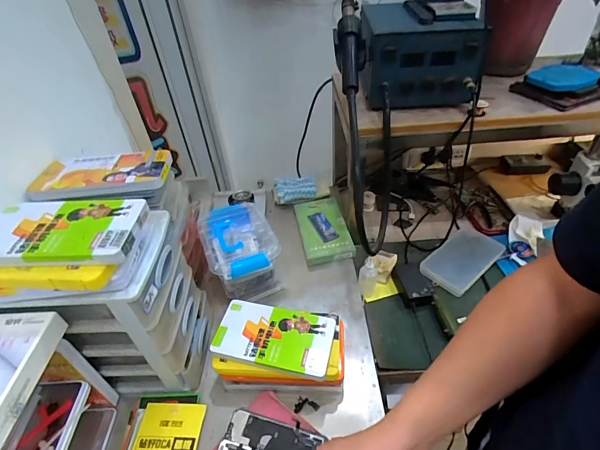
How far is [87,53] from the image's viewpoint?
660 millimetres

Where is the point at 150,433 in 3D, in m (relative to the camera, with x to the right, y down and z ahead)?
(-0.217, 0.302, 0.503)

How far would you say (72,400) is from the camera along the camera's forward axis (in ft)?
1.487

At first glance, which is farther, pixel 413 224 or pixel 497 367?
pixel 413 224

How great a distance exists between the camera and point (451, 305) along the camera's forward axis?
0.679 m

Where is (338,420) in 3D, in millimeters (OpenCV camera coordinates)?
(57, 292, 518)

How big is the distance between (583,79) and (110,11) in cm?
139.9

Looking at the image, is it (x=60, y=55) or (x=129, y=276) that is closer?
(x=129, y=276)

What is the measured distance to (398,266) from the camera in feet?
2.372

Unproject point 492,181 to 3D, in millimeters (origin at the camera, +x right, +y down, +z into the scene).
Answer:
(506, -113, 911)

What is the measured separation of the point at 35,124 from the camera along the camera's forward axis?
27.86 inches

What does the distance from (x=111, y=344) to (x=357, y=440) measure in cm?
33.9

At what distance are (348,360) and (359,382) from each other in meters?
0.036

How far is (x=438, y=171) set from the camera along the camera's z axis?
3.259 feet

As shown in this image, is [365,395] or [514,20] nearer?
[365,395]

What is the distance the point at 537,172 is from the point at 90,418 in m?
1.099

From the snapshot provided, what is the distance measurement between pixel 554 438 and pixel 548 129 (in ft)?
1.803

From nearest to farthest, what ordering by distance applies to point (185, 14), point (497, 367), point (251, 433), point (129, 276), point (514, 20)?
point (497, 367) < point (129, 276) < point (251, 433) < point (514, 20) < point (185, 14)

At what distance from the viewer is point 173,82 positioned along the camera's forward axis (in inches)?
53.29

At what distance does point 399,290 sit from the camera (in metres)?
0.708

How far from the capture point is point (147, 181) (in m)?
0.519

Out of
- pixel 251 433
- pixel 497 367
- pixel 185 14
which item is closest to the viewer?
pixel 497 367

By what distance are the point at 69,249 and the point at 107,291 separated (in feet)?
0.201
